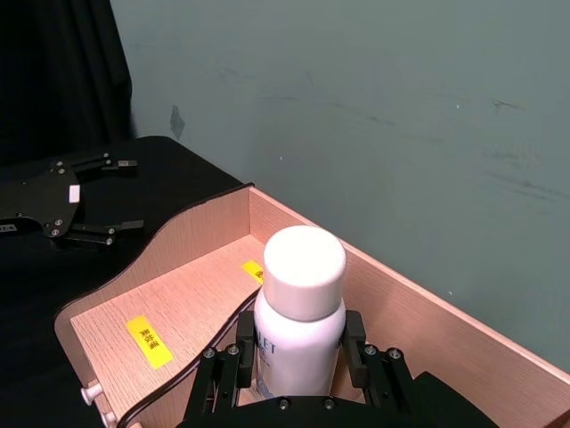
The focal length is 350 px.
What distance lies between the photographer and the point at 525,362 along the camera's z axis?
0.18 m

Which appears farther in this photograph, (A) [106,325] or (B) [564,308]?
(B) [564,308]

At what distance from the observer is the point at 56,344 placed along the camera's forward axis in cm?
33.6

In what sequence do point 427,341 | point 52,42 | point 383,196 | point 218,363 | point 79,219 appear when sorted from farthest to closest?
point 52,42 > point 383,196 > point 79,219 > point 427,341 > point 218,363

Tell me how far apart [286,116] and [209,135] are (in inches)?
9.08

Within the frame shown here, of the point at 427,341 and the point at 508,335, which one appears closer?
the point at 427,341

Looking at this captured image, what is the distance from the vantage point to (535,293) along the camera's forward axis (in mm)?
324

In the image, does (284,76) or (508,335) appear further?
(284,76)

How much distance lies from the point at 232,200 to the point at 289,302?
0.20 metres

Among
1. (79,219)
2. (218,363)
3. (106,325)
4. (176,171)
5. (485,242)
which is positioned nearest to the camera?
(218,363)

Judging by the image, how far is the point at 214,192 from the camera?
1.980 ft

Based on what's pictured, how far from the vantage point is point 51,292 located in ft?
1.30

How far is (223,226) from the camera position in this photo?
0.33 meters

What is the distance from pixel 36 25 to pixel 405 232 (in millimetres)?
898

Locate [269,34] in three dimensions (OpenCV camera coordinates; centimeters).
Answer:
(-1.8, -24.1, 46.6)

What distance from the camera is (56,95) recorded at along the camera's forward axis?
0.84m

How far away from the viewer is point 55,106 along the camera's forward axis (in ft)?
2.82

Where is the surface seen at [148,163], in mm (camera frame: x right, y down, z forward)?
(-266, -100, 691)

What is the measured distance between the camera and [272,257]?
0.14 metres

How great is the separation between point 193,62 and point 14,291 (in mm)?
452

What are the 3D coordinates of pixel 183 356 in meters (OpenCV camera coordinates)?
(-0.068, 0.097, 0.238)

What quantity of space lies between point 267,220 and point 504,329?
0.27 m

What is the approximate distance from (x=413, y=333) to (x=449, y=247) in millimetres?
171
